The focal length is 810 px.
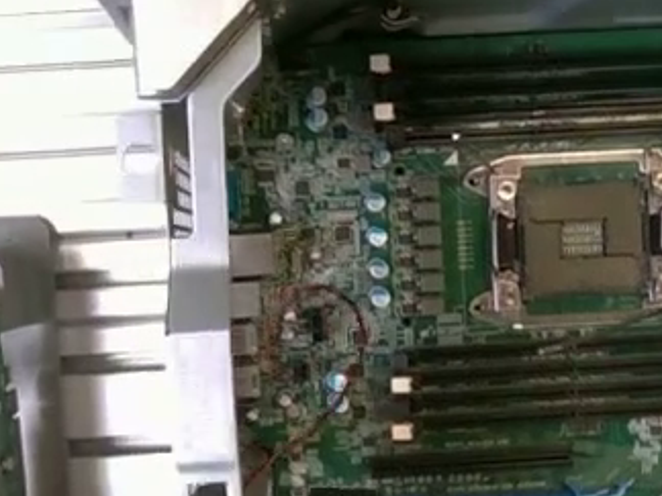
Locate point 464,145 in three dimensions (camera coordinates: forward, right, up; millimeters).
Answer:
(361, 58, 44)

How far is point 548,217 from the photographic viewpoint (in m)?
0.359

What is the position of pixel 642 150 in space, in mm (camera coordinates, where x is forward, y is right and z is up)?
(365, 136, 43)

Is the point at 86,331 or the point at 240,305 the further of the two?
the point at 86,331

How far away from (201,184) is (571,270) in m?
0.201

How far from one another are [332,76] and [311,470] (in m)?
0.175

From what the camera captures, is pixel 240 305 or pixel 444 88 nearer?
pixel 240 305

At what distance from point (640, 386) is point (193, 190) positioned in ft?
0.790

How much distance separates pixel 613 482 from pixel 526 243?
11.6 cm

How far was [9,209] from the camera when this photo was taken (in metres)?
0.365

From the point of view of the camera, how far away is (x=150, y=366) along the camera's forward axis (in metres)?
0.369

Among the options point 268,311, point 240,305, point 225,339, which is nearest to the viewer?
point 225,339

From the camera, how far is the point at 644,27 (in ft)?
1.203

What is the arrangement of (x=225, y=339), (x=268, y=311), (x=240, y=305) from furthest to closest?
1. (x=268, y=311)
2. (x=240, y=305)
3. (x=225, y=339)

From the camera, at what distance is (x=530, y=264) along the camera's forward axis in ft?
1.177

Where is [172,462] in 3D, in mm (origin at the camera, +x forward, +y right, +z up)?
(368, -74, -101)

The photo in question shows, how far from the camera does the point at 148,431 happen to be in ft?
1.207

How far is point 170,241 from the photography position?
0.217 metres

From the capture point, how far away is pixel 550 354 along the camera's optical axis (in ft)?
1.187

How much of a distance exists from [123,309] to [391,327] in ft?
0.405

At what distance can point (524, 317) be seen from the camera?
1.182 ft

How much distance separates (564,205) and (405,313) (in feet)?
0.275

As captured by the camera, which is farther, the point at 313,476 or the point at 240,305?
the point at 313,476
